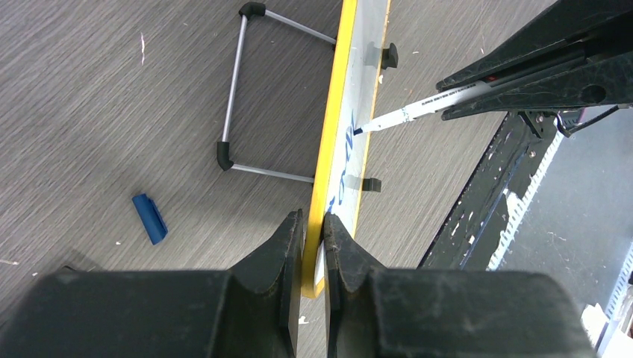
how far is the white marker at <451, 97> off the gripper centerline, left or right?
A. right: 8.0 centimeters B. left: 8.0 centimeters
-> A.
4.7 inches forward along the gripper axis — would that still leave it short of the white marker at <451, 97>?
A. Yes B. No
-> B.
